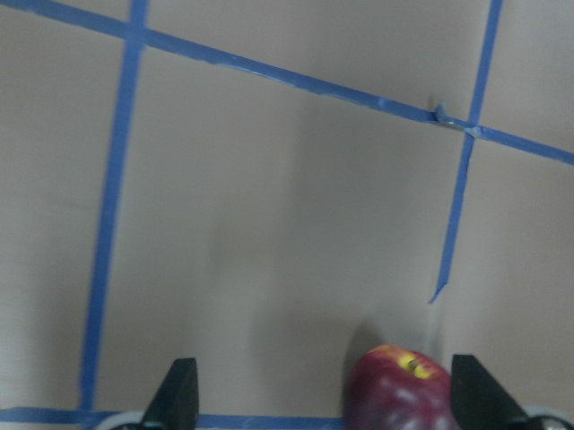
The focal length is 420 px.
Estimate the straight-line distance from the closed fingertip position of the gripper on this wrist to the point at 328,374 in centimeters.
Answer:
15.9

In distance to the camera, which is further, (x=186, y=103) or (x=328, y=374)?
(x=328, y=374)

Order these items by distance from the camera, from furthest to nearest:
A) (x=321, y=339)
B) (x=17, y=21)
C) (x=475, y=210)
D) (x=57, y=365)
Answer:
(x=475, y=210) → (x=321, y=339) → (x=57, y=365) → (x=17, y=21)

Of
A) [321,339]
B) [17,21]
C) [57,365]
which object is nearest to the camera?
[17,21]

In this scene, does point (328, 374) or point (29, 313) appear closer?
point (29, 313)

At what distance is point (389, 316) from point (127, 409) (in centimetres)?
19.4

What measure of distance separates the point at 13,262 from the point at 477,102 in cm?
33.7

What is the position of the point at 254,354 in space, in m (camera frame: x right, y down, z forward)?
(-0.024, 0.096, 0.290)

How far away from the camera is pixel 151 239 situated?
264 mm

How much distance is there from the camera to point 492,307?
0.343 metres

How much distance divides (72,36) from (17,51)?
1.21 inches

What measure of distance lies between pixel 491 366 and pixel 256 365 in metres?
0.202

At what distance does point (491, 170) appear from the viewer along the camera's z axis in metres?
0.331

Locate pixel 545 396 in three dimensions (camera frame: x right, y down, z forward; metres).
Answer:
(0.228, 0.160, 0.369)

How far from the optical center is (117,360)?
26.5cm

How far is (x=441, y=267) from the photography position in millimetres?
326

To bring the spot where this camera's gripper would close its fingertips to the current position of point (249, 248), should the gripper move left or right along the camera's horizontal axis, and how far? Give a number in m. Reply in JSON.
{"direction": "left", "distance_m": 0.039}

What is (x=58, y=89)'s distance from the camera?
24.1 centimetres

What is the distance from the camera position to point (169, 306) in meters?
0.270

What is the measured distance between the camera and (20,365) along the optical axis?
250mm

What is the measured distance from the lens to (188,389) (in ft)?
0.441

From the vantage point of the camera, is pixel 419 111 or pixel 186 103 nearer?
pixel 186 103

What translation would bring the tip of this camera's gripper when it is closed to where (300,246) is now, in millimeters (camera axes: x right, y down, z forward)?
(-4, -36, 132)

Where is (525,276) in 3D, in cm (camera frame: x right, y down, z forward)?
(19.8, 5.0, 35.0)

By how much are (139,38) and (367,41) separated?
0.152 metres

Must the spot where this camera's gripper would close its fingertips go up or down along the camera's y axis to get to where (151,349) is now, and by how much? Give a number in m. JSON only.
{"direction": "down", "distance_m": 0.029}

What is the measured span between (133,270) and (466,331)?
0.858 ft
